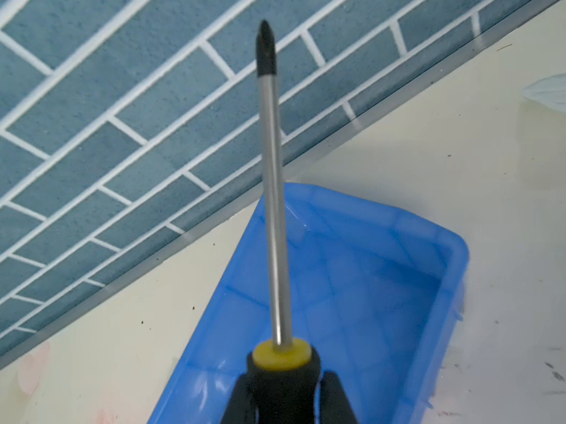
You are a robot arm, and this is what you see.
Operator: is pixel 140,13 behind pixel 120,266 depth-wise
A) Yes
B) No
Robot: B) No
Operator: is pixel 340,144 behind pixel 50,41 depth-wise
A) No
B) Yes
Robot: B) Yes
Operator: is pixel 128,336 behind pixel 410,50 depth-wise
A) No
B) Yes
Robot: B) Yes
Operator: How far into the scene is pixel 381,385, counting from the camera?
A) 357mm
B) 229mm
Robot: B) 229mm
